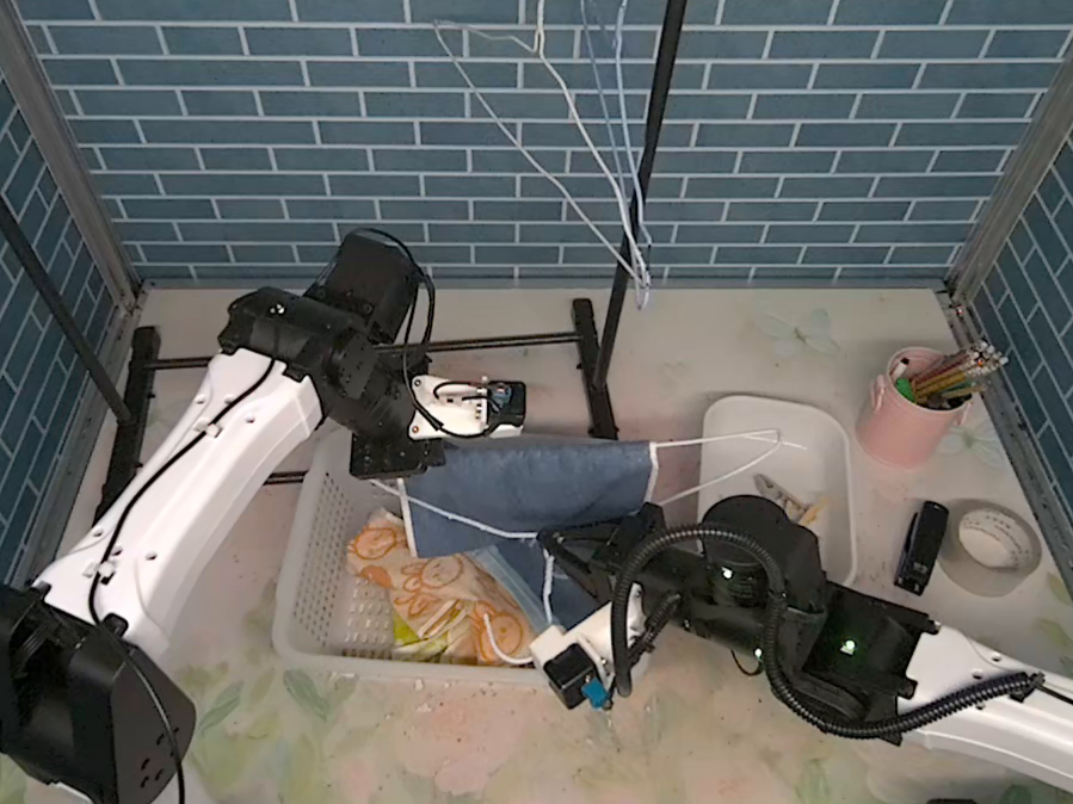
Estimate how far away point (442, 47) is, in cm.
91.0
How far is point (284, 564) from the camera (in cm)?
85.6
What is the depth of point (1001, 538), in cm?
98.5
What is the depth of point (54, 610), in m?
0.439
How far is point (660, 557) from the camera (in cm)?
64.6
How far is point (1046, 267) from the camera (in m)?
1.096
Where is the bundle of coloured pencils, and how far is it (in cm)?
(957, 373), 94.0 cm
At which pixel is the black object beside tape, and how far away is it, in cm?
(926, 525), 96.8 cm
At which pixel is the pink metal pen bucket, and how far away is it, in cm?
(905, 433), 101.8 cm
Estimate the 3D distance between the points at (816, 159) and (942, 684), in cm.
75.2
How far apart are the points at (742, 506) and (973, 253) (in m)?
0.842
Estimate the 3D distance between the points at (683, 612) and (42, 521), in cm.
80.7
